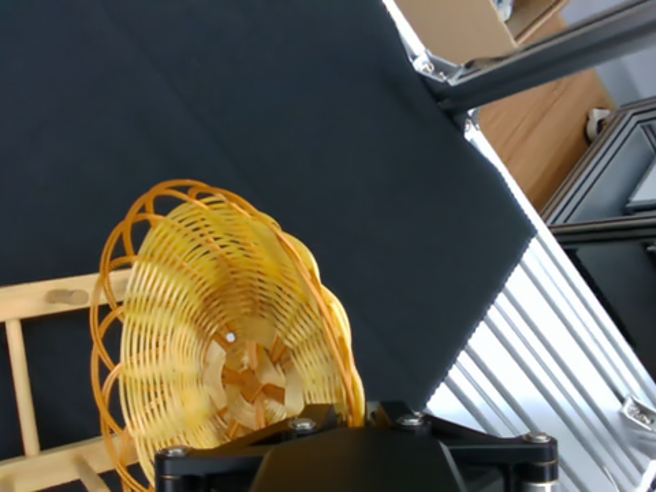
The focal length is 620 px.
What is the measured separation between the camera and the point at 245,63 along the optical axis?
52.3 centimetres

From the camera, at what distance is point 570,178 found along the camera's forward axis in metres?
2.027

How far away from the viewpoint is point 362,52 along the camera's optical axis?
58.3 centimetres

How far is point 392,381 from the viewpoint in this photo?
576 millimetres

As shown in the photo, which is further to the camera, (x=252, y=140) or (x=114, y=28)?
(x=252, y=140)

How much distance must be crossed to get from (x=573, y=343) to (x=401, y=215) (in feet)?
0.948

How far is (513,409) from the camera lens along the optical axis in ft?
2.155

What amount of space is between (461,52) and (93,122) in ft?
3.440

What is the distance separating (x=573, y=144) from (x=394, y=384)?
193.2 centimetres

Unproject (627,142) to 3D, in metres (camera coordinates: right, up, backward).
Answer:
(1.021, 0.351, -2.064)

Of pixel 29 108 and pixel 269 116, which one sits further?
pixel 269 116

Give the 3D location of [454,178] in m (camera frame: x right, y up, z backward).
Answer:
(0.130, 0.070, -0.629)

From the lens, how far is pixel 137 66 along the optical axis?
0.479 meters

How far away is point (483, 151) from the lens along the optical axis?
2.139ft

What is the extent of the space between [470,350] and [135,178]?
367 mm

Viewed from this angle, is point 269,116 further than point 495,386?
No

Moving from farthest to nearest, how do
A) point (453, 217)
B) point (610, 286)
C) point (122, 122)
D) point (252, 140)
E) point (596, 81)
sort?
point (596, 81)
point (610, 286)
point (453, 217)
point (252, 140)
point (122, 122)

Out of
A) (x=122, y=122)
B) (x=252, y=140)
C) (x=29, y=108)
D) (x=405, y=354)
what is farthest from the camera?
(x=405, y=354)

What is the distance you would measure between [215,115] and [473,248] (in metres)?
0.296

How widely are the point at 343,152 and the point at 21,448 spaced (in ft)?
1.121

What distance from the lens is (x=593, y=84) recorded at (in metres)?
2.324

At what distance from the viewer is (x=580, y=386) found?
2.344ft

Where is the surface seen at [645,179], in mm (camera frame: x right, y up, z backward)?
(1056, 221, -2011)
